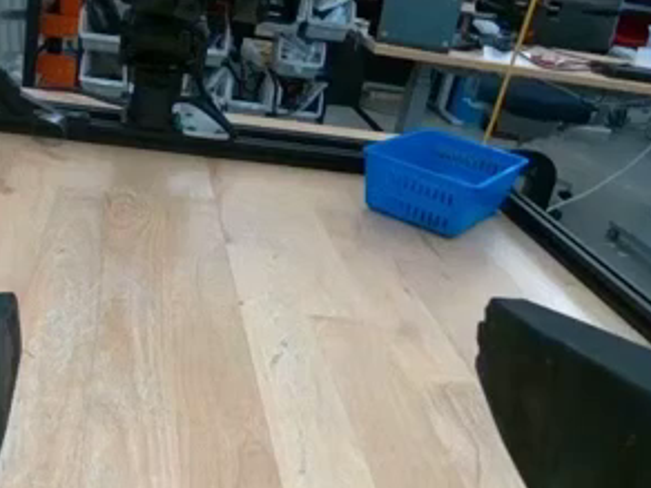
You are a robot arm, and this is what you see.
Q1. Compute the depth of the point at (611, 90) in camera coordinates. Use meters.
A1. 2.312 m

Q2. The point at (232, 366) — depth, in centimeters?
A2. 42.2 cm

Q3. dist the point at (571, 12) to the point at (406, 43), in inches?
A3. 31.9 in

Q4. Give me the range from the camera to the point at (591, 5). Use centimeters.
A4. 263.6 cm

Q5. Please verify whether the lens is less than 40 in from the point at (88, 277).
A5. yes

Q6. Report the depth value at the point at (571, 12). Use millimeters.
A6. 2631 mm

